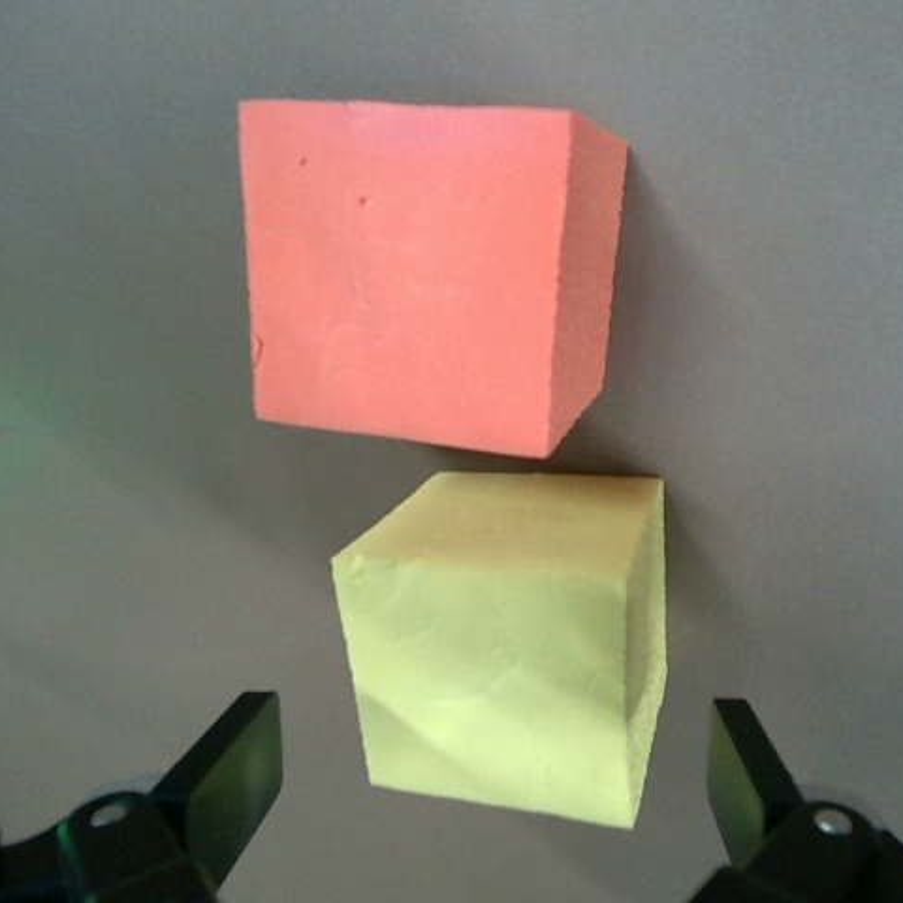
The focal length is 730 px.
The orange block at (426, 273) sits 10cm from the gripper's fingertips.
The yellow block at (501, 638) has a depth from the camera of 14cm.
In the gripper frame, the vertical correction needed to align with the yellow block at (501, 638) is 3cm up.
